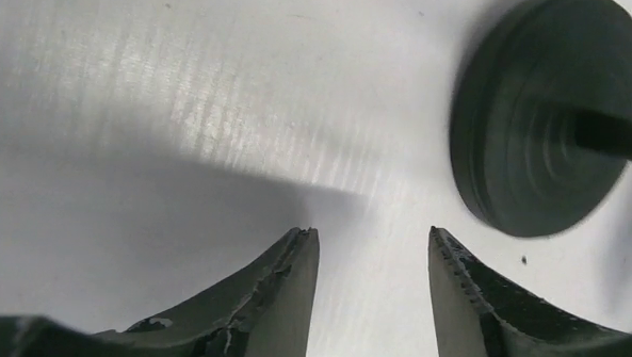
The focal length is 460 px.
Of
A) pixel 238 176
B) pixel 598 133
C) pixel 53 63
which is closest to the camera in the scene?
pixel 53 63

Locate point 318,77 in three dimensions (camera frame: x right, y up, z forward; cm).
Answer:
(0.1, 3.3, 15.4)

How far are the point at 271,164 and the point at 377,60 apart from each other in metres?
0.05

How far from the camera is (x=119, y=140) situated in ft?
0.42

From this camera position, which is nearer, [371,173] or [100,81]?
[100,81]

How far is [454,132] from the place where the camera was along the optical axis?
0.617 feet

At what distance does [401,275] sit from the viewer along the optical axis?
0.625 feet

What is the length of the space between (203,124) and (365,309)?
97mm

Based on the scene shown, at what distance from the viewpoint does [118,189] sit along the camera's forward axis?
0.426 feet

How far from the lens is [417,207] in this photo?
0.615 ft

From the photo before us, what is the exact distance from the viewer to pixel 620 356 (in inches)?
1.41

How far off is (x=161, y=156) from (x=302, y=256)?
0.157 feet

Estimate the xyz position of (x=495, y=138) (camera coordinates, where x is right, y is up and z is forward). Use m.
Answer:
(0.073, 0.017, 0.182)

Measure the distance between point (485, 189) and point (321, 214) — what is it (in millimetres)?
73

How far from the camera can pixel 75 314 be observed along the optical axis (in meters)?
0.13

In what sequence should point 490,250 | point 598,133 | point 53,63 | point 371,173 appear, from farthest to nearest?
point 490,250, point 598,133, point 371,173, point 53,63

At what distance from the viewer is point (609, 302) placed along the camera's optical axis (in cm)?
30.5

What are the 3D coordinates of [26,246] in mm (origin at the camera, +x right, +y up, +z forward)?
(-70, -17, 122)

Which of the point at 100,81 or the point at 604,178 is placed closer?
the point at 100,81

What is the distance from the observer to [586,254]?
27.3 cm

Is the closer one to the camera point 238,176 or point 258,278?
point 258,278

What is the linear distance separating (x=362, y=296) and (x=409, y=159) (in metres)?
0.06

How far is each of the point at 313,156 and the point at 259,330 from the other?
3.28 inches
